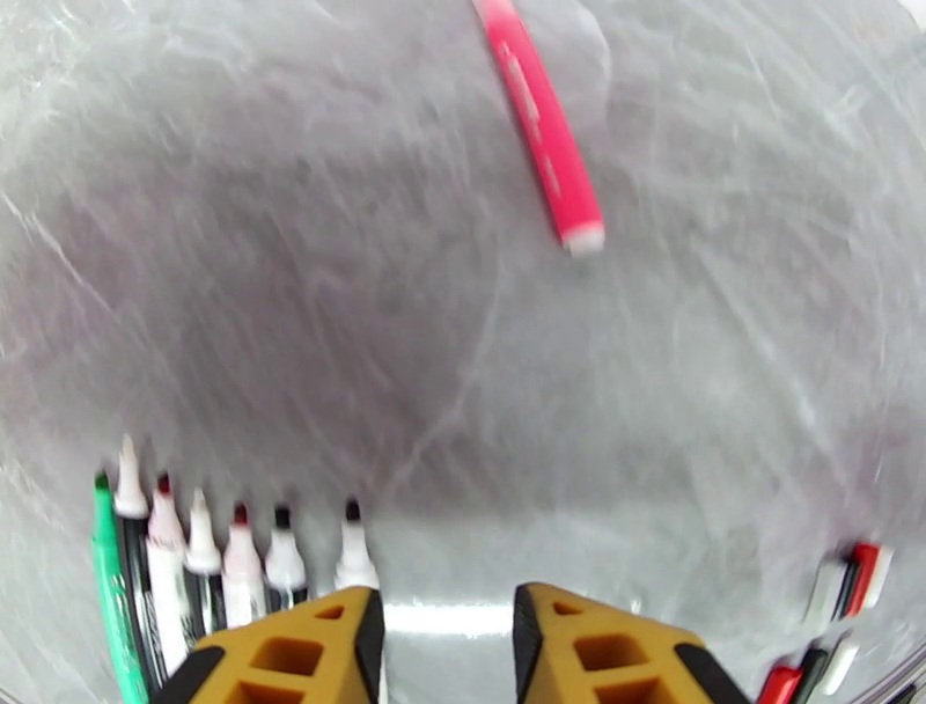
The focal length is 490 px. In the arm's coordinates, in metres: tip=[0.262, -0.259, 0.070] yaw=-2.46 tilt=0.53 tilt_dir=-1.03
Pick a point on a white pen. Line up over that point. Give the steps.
White pen: at (242, 576)
Where the gripper would land: (442, 521)
Error right in the picture ~ -0.066 m
Error up in the picture ~ -0.019 m
Picture right, in the arm's axes = (cos(yaw), sin(yaw)) = (cos(-2.46), sin(-2.46)) = (-0.777, -0.630)
Picture up, in the arm's axes = (-sin(yaw), cos(yaw)) = (0.630, -0.777)
Move = error right * picture right + error up * picture up = -0.066 * (-0.777, -0.630) + (-0.019) * (0.630, -0.777) = (0.039, 0.056) m
Target = tip + move = (0.262, -0.259) + (0.039, 0.056) = (0.301, -0.203) m
Length of the move = sqrt(0.039**2 + 0.056**2) = 0.068 m
Already lined up (within 0.02 m)? 0.068 >= 0.02, so no
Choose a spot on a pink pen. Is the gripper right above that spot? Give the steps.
Pink pen: at (557, 160)
Where the gripper would land: (442, 521)
Error right in the picture ~ 0.037 m
Error up in the picture ~ 0.118 m
Picture right, in the arm's axes = (cos(yaw), sin(yaw)) = (cos(-2.46), sin(-2.46)) = (-0.777, -0.630)
Picture up, in the arm's axes = (-sin(yaw), cos(yaw)) = (0.630, -0.777)
Move = error right * picture right + error up * picture up = 0.037 * (-0.777, -0.630) + 0.118 * (0.630, -0.777) = (0.046, -0.115) m
Target = tip + move = (0.262, -0.259) + (0.046, -0.115) = (0.308, -0.374) m
Length of the move = sqrt(0.046**2 + (-0.115)**2) = 0.124 m
Lined up (within 0.02 m)? 0.124 >= 0.02, so no
